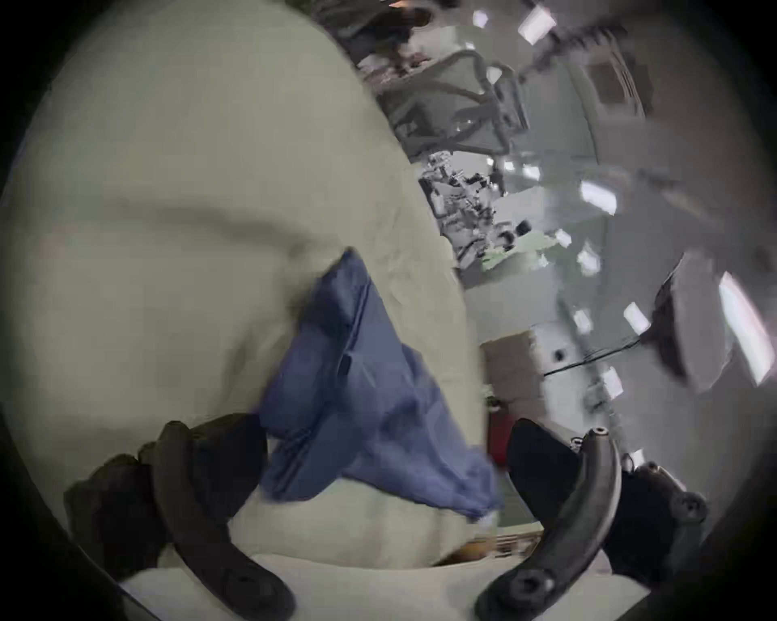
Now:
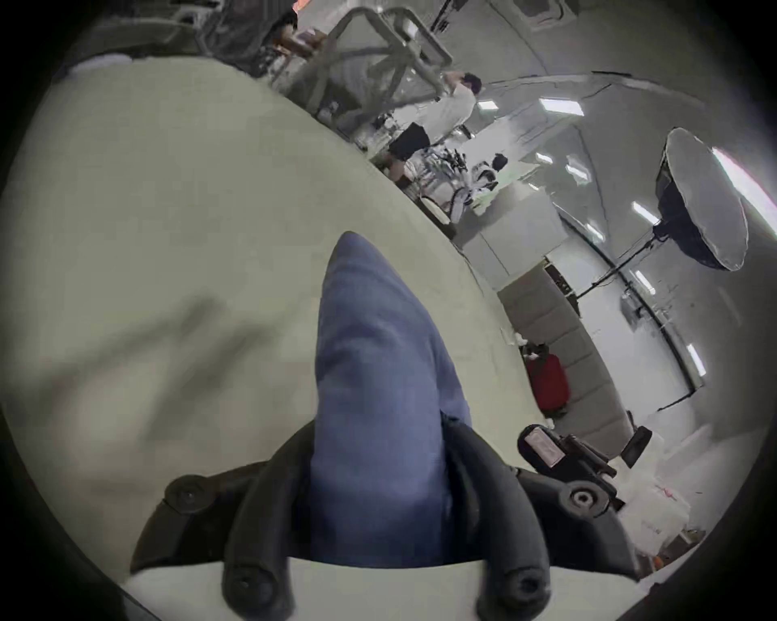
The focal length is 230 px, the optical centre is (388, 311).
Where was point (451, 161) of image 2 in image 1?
[480, 211]
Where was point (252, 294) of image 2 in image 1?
[361, 258]
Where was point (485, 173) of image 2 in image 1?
[506, 233]
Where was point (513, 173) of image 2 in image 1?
[532, 243]
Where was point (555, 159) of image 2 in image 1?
[574, 242]
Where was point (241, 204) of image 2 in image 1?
[357, 179]
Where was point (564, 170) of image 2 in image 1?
[577, 255]
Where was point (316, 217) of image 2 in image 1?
[395, 219]
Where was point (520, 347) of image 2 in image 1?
[485, 398]
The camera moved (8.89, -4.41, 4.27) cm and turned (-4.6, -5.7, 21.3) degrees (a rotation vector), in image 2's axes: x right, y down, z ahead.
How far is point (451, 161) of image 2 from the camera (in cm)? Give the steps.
Same point in image 1: (480, 211)
Lens distortion: too large to triangulate
Depth ≈ 267.8 cm
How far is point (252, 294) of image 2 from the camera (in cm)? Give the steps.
Same point in image 1: (361, 258)
Lens distortion: too large to triangulate
Depth ≈ 17.1 cm
